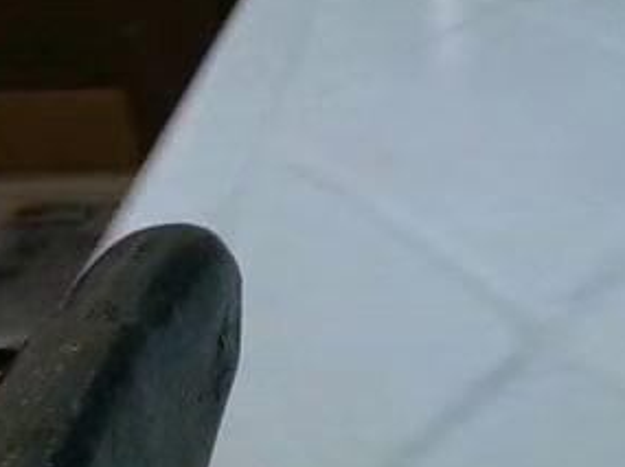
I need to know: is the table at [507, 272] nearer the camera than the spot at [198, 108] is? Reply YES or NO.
YES

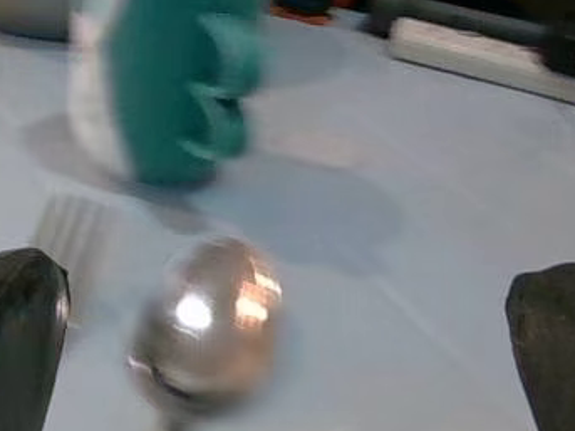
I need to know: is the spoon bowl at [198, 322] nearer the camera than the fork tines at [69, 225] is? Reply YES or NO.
YES

